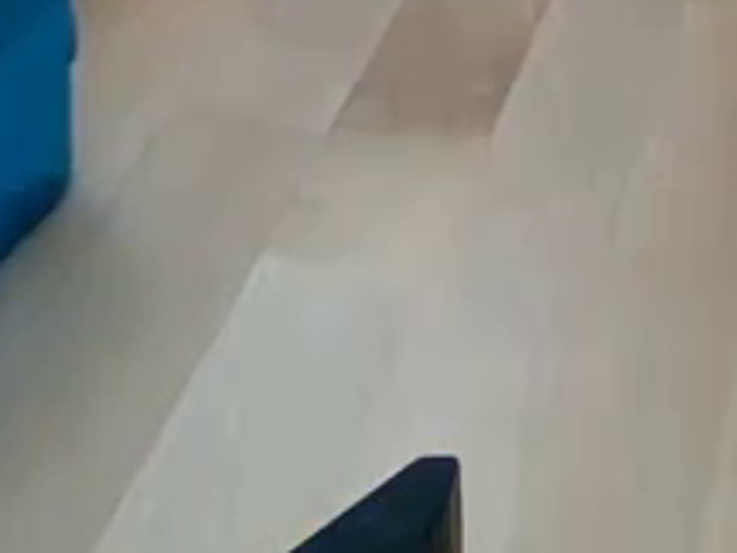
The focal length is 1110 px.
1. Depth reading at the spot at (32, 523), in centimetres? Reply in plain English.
The depth of the spot at (32, 523) is 27.4 centimeters.
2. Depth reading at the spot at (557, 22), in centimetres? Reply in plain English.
The depth of the spot at (557, 22) is 39.3 centimeters.
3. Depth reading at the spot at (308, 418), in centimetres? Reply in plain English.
The depth of the spot at (308, 418) is 29.4 centimeters.
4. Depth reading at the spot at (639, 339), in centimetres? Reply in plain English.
The depth of the spot at (639, 339) is 31.3 centimeters.
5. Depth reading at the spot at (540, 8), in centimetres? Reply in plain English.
The depth of the spot at (540, 8) is 39.6 centimeters.
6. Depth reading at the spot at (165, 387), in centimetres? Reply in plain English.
The depth of the spot at (165, 387) is 29.8 centimeters.
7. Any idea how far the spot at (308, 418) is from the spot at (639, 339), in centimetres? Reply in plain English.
distance from the spot at (308, 418) to the spot at (639, 339) is roughly 9.7 centimeters
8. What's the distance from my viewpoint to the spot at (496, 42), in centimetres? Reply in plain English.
The camera sees the spot at (496, 42) at a depth of 38.5 centimeters.
